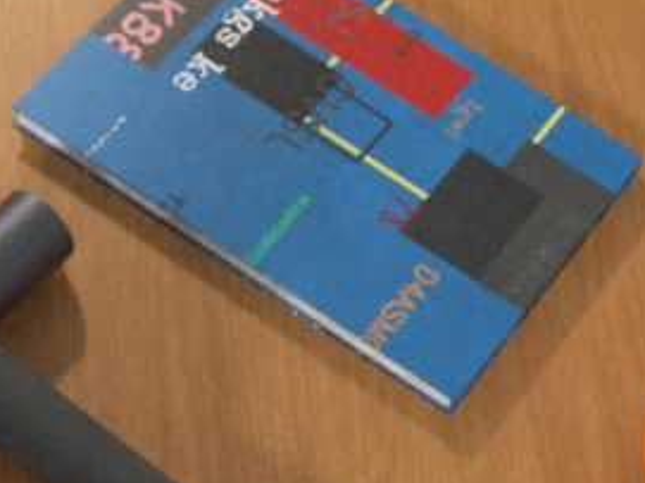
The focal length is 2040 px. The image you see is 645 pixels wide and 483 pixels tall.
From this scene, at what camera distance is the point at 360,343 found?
655 mm

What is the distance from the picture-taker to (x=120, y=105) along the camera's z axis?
0.686 metres

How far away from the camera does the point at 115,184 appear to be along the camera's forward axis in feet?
2.227

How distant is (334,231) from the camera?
26.36 inches

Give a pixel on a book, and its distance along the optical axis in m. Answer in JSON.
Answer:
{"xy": [332, 148], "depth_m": 0.687}

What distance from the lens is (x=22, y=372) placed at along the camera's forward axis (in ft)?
2.015

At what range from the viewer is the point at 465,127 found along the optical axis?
2.291 ft

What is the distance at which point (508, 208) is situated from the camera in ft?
2.239

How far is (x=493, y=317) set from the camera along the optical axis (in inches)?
25.94
